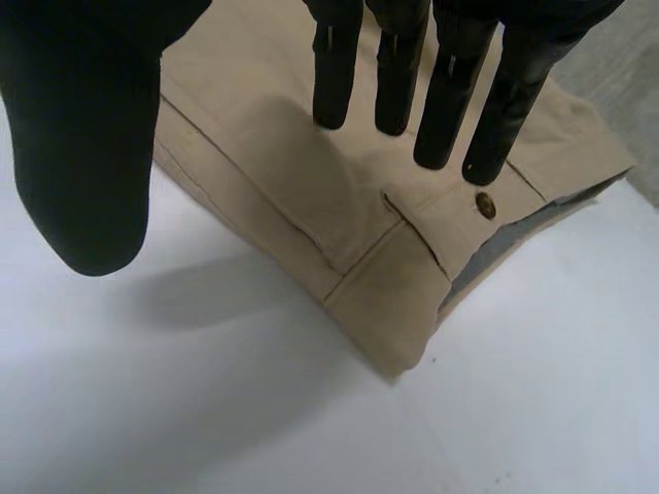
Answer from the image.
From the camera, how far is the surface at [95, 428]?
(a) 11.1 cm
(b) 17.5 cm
a
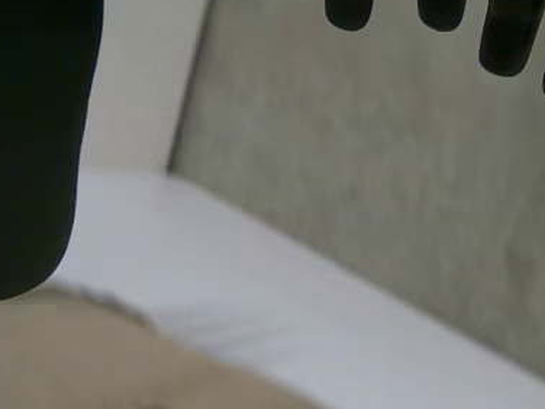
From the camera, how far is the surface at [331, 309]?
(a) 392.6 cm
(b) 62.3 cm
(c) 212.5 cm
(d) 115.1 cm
b
